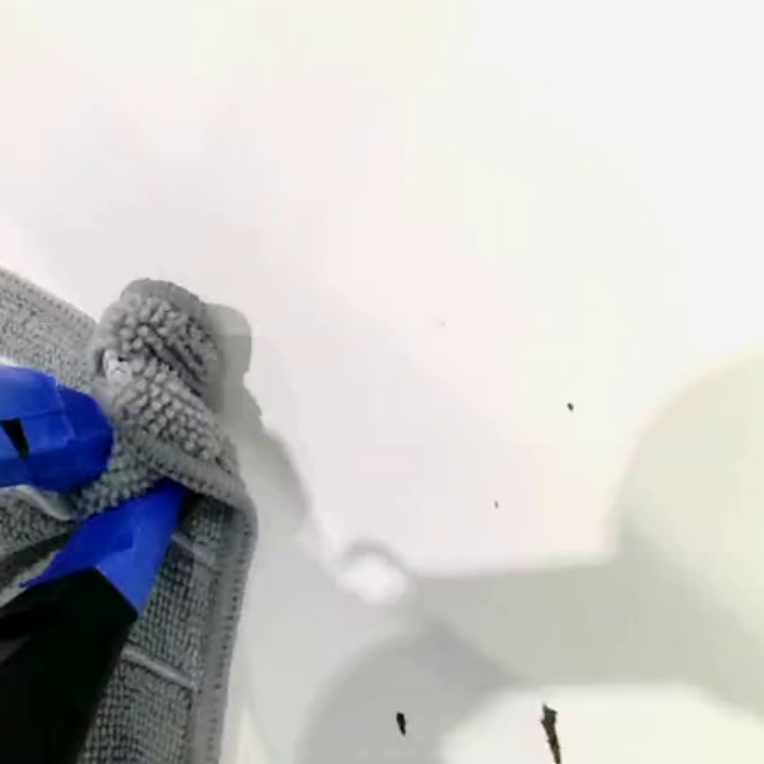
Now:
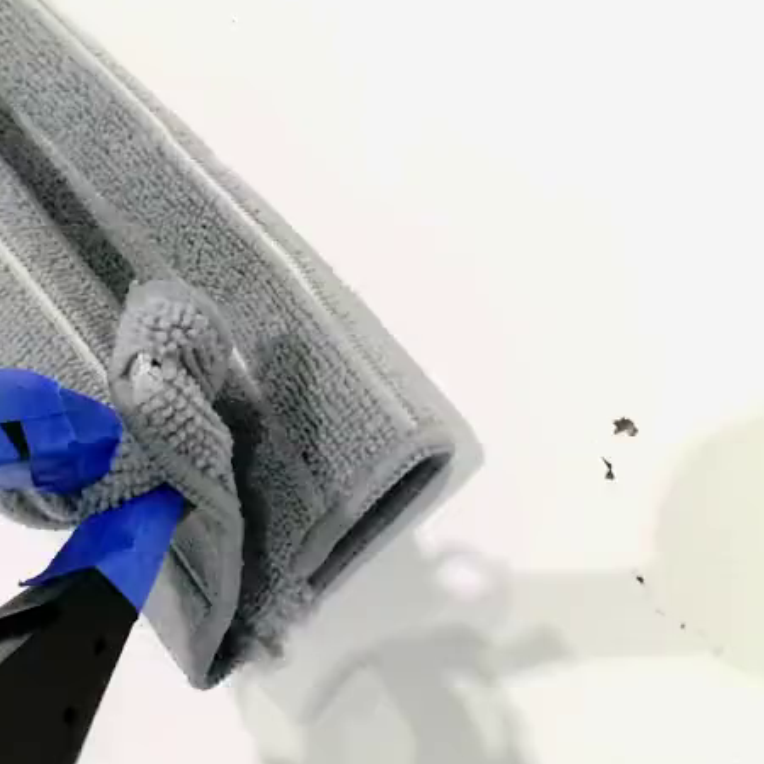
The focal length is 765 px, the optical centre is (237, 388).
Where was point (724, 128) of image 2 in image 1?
out of view
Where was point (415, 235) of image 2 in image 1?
out of view
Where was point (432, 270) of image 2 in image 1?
out of view
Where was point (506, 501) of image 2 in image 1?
out of view
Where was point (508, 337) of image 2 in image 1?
out of view
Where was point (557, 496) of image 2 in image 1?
out of view
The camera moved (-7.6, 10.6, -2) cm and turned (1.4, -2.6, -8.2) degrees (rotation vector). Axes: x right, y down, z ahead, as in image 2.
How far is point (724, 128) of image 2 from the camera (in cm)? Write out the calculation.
Same point in image 1: out of view, so can't triangulate
Depth by eye ~ 12.2 cm
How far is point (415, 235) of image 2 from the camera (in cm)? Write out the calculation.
Same point in image 1: out of view, so can't triangulate
Depth by eye ~ 15.4 cm
